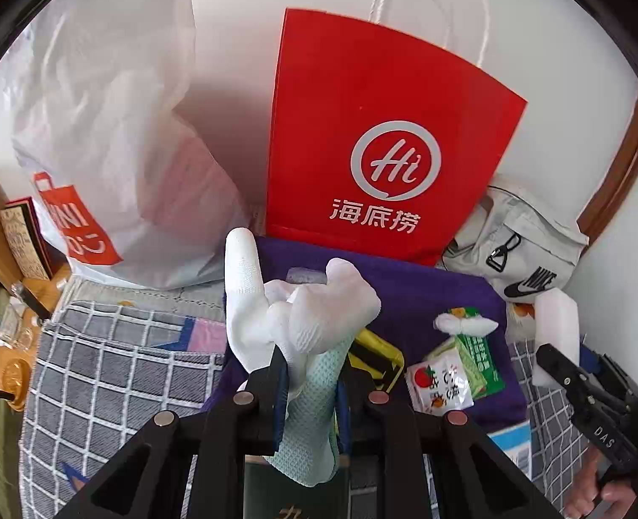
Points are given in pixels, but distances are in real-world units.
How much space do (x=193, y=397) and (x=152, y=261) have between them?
127mm

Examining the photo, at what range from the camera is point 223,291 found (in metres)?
0.270

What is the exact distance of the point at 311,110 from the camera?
18.2cm

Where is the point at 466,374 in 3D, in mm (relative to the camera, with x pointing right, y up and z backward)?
(161, -120, -228)

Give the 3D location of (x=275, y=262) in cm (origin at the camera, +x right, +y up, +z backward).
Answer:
(-4.8, -0.3, -28.4)

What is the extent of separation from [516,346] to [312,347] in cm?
38.3

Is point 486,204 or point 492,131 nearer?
point 492,131

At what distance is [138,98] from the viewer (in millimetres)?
100

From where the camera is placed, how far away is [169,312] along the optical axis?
236mm

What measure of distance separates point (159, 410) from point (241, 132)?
1.049ft

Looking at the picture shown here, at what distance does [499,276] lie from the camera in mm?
313

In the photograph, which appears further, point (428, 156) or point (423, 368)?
point (423, 368)

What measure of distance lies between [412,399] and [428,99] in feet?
0.897

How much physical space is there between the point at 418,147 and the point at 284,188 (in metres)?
0.131

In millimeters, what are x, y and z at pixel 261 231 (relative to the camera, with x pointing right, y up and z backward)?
(-68, 34, -304)

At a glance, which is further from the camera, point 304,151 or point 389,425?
point 304,151

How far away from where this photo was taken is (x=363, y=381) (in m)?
0.088

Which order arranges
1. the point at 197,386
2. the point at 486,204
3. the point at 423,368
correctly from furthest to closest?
1. the point at 486,204
2. the point at 423,368
3. the point at 197,386

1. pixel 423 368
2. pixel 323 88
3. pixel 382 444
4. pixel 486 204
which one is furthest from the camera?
pixel 486 204

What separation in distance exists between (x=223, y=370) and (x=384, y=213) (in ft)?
0.694

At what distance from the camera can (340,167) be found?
0.222 m

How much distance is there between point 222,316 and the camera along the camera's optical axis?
25.1 cm

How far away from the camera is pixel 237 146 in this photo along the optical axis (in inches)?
11.78
